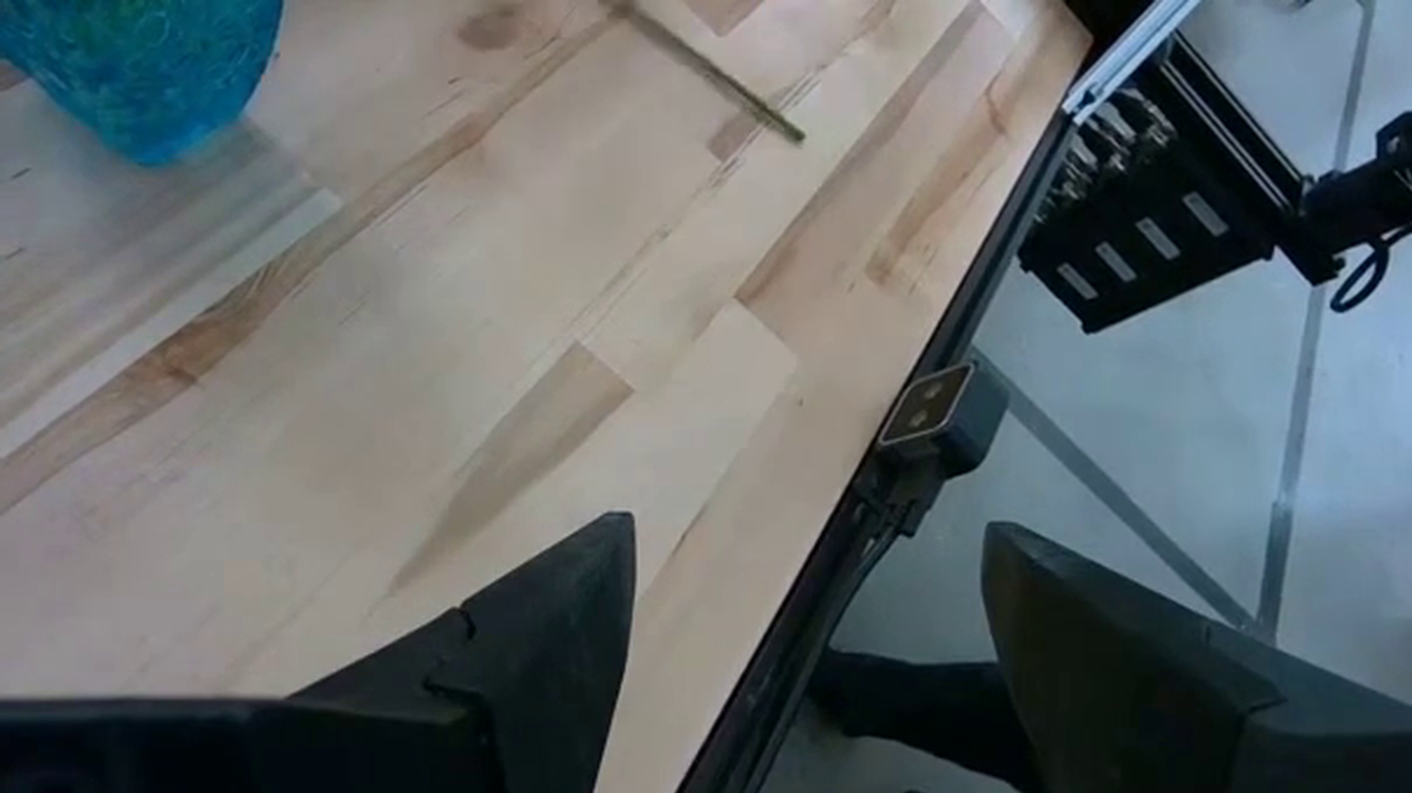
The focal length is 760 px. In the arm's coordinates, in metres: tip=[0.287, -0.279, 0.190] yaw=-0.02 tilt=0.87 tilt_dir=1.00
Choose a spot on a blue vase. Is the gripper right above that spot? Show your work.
Blue vase: at (148, 66)
Going straight down, the gripper lands at: (502, 645)
Gap right in the image ≈ -0.126 m
Gap up in the image ≈ 0.147 m
Image right, in the arm's axes = (cos(yaw), sin(yaw)) = (cos(-0.02), sin(-0.02)) = (1.000, -0.020)
Image up, in the arm's axes = (-sin(yaw), cos(yaw)) = (0.020, 1.000)
Move = gap right × image right + gap up × image up = -0.126 × (1.000, -0.020) + 0.147 × (0.020, 1.000) = (-0.123, 0.150) m
Goal = tip + move = (0.287, -0.279) + (-0.123, 0.150) = (0.164, -0.129) m
Length of the move = √((-0.123)² + 0.150²) = 0.194 m
Lined up (within 0.02 m)? 0.194 ≥ 0.02, so no
